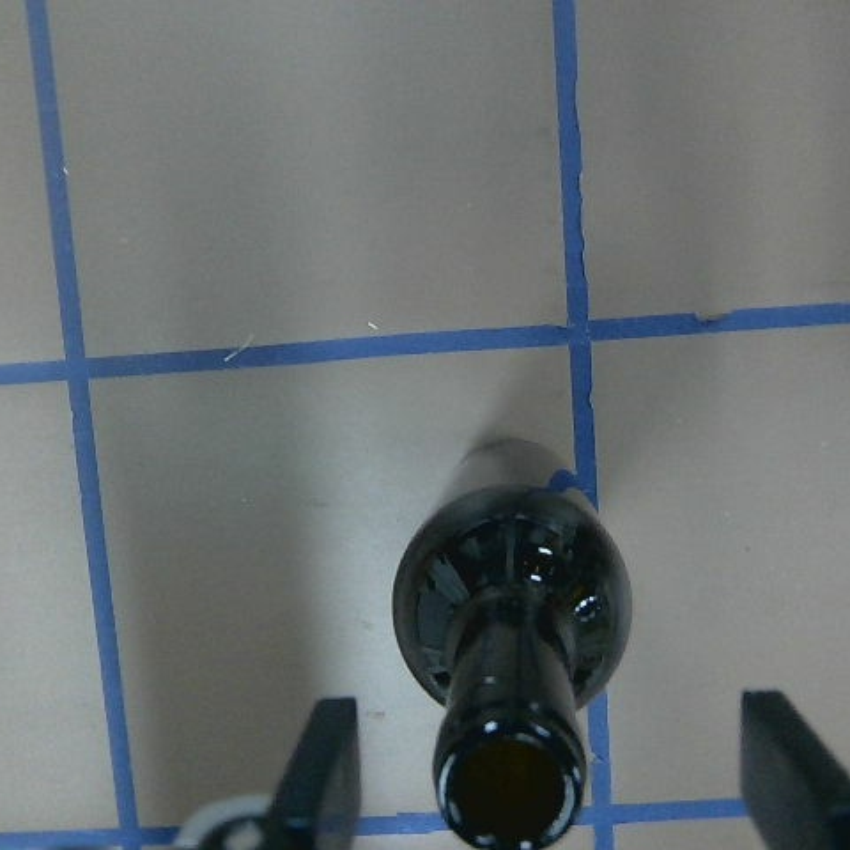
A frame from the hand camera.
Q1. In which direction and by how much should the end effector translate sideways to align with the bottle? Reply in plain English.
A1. Something like 6 millimetres to the left.

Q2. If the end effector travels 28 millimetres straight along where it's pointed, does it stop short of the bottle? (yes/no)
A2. yes

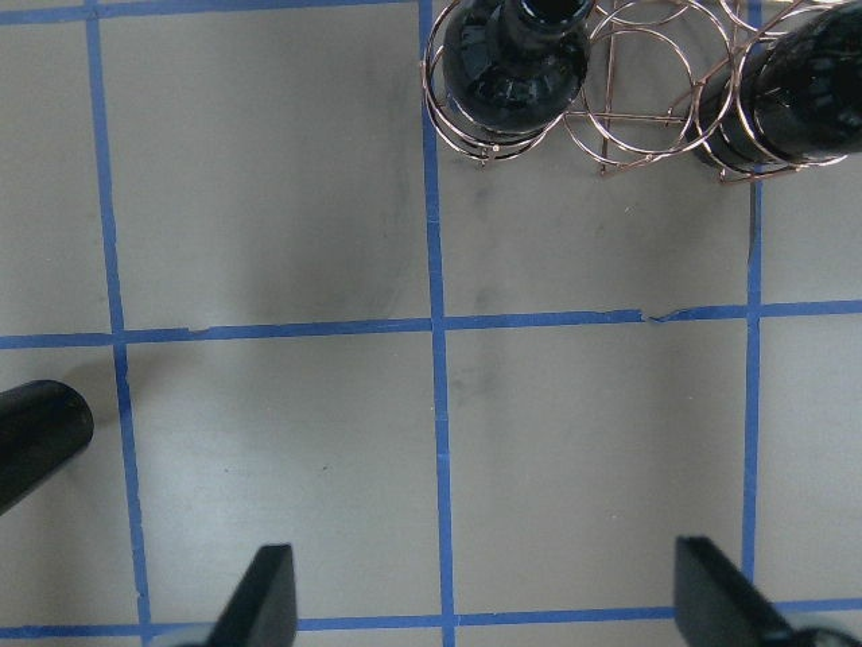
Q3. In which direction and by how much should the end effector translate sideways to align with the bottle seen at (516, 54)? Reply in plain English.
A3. Something like 23 millimetres to the right.

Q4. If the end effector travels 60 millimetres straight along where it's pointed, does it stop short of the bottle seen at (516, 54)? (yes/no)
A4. yes

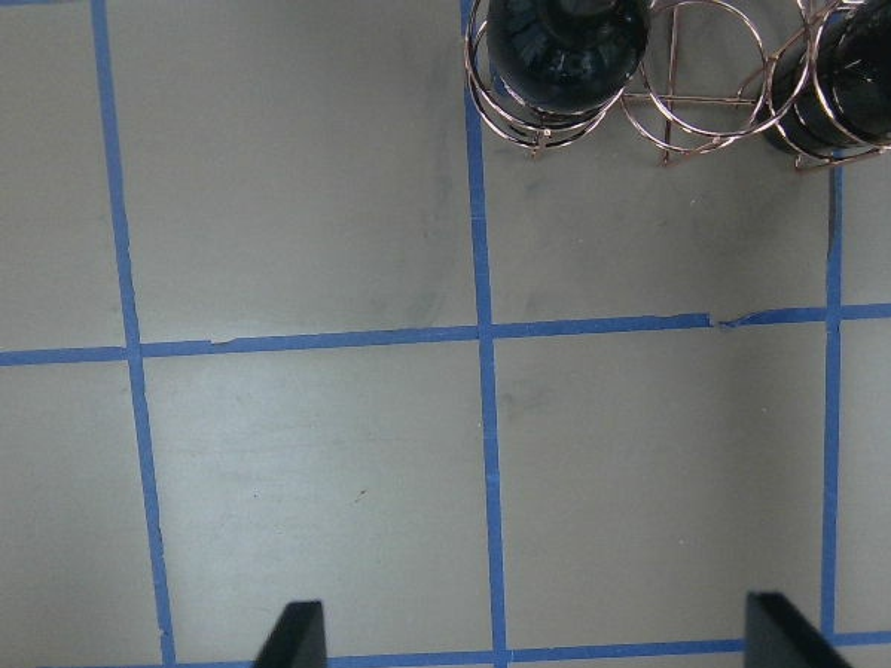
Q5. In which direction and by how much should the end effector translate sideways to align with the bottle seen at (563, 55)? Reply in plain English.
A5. Something like 22 millimetres to the right.

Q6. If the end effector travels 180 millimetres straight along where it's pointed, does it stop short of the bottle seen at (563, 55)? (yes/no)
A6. no

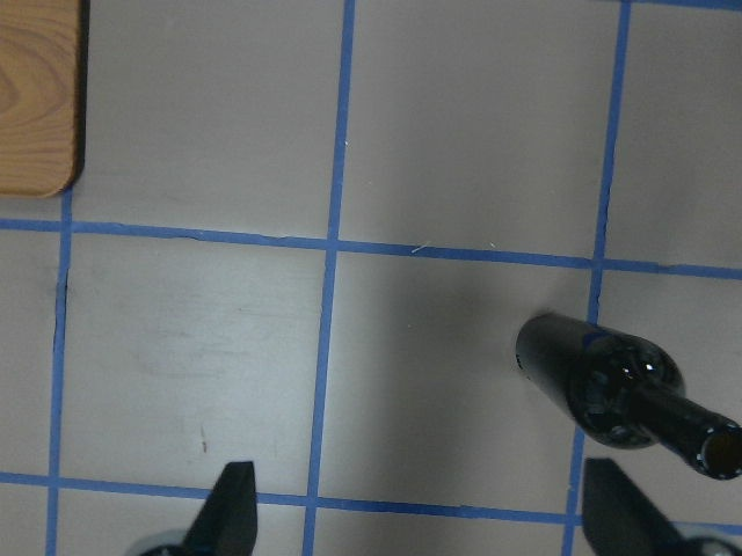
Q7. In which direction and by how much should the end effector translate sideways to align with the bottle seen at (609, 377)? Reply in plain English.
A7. Something like 130 millimetres to the right.

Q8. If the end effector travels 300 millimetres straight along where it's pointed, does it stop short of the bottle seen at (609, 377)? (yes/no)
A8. no

